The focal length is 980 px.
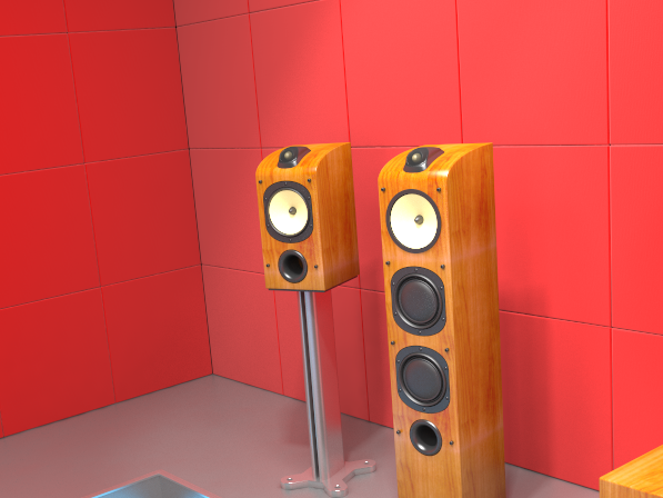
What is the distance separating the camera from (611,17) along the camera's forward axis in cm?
264

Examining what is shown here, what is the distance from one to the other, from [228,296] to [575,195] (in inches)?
70.2

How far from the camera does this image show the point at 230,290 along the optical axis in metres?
4.13

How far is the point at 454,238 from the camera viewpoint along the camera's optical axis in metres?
2.47

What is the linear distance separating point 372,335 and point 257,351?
2.37 ft

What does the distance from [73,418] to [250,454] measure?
0.91 m

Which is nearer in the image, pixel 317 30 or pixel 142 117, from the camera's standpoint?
pixel 317 30

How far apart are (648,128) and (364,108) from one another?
1.03 m

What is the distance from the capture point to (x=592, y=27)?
268cm

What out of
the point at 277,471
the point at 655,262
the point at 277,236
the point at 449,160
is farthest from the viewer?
the point at 277,471

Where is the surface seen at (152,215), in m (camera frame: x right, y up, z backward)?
(-0.75, 0.14, -4.08)

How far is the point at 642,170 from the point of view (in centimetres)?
264

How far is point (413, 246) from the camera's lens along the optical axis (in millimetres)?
2523

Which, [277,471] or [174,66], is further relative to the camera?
[174,66]

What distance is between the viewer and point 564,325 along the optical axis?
114 inches

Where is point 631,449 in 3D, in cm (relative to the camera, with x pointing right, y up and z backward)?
(83, -56, -280)

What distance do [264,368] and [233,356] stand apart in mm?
216

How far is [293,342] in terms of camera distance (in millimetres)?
3868

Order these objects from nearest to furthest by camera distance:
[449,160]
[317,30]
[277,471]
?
[449,160], [277,471], [317,30]

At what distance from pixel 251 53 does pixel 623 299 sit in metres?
1.73

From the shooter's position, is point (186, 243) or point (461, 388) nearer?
point (461, 388)

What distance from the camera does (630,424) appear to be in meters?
2.79

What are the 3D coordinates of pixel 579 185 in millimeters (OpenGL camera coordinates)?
(676, 172, -2787)
